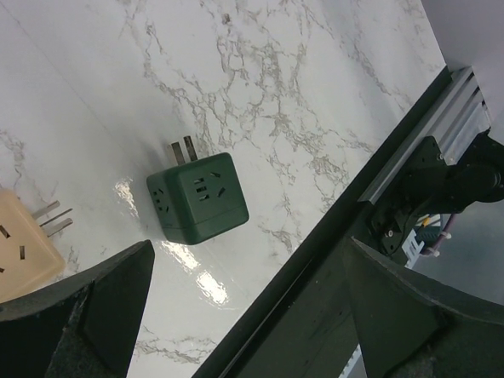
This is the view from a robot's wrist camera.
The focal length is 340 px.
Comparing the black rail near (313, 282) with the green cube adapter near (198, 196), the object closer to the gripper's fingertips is the green cube adapter.
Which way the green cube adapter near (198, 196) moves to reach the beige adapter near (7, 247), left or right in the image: left.
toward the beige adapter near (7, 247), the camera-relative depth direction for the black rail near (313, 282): closer
